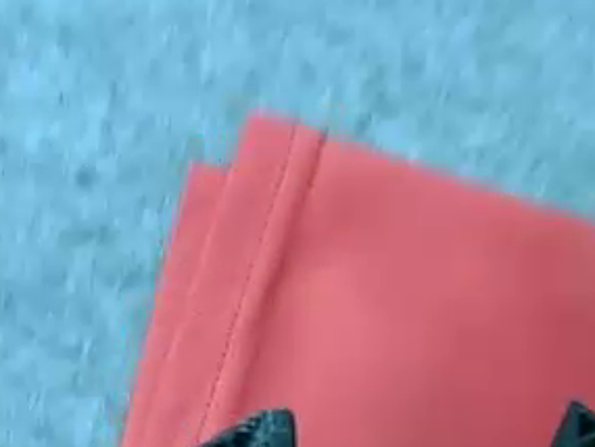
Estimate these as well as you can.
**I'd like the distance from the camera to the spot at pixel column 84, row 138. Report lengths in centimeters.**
Roughly 21.8 centimeters.

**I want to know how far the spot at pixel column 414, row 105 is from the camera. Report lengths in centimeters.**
Roughly 23.2 centimeters.

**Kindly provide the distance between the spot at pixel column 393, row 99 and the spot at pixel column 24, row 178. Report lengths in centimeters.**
Roughly 8.8 centimeters.

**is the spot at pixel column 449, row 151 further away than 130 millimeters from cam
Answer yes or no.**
Yes.

